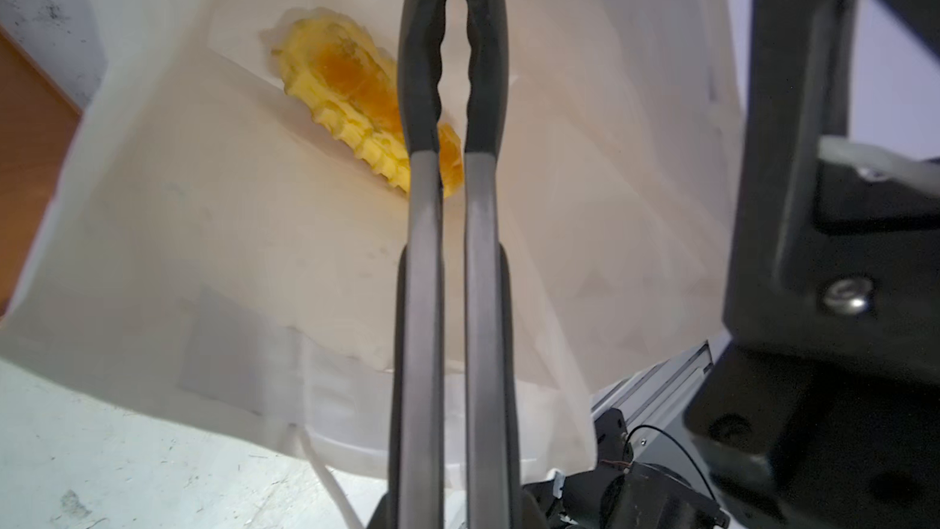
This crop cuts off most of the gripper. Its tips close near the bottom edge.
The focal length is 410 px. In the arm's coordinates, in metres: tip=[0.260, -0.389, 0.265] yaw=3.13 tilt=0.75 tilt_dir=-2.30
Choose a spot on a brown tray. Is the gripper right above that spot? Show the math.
Brown tray: pixel (14, 153)
Where the gripper would land: (281, 383)
Error right in the image ≈ -0.145 m
Error up in the image ≈ 0.132 m
Image right, in the arm's axes = (cos(yaw), sin(yaw)) = (cos(3.13), sin(3.13)) = (-1.000, 0.012)
Image up, in the arm's axes = (-sin(yaw), cos(yaw)) = (-0.012, -1.000)
Move = error right × image right + error up × image up = -0.145 × (-1.000, 0.012) + 0.132 × (-0.012, -1.000) = (0.143, -0.134) m
Target = tip + move = (0.260, -0.389) + (0.143, -0.134) = (0.403, -0.523) m
Distance to move = √(0.143² + (-0.134)²) = 0.196 m
Lined up (within 0.02 m)? 0.196 ≥ 0.02, so no
